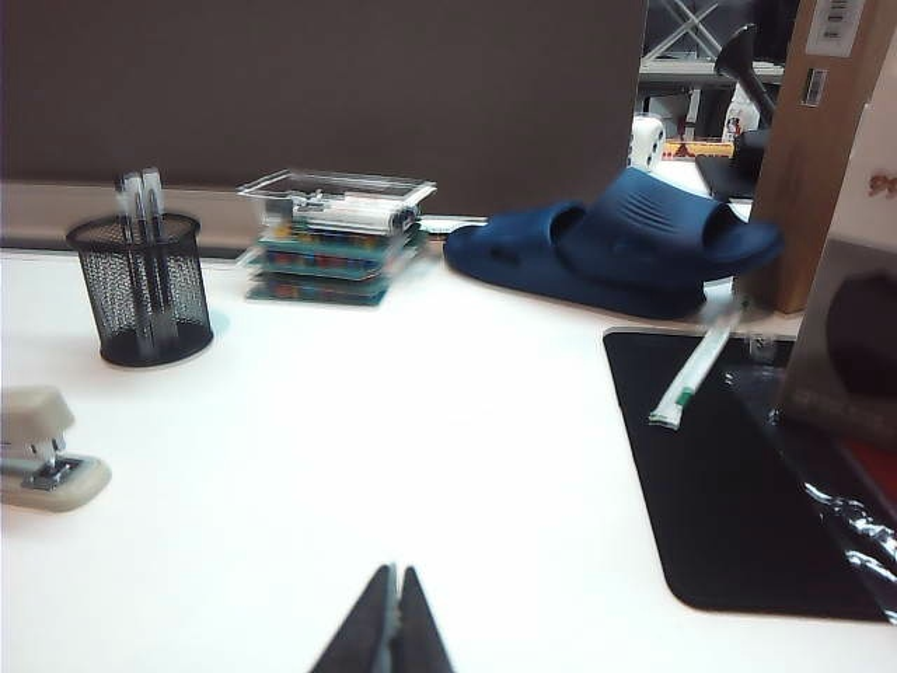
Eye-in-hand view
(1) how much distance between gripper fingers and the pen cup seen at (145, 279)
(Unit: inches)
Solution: About 16.9 in
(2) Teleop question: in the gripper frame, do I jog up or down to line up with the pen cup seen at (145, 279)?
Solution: Down
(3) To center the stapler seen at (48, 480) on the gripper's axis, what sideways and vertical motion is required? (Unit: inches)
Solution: 8.6 in to the left; 6.6 in down
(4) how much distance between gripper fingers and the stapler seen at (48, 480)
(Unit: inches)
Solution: About 13.2 in
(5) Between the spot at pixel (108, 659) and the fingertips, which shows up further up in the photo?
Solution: The fingertips
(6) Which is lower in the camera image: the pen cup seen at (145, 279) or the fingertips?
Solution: The fingertips
